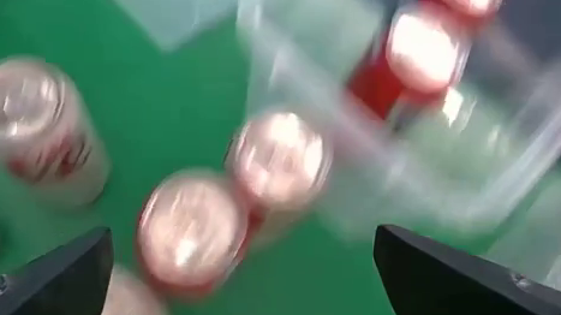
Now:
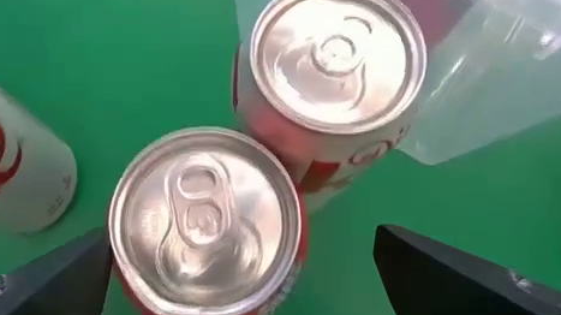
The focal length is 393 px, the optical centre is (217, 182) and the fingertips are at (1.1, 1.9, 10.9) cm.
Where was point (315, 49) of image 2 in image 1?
[272, 151]
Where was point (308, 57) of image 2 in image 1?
[267, 154]
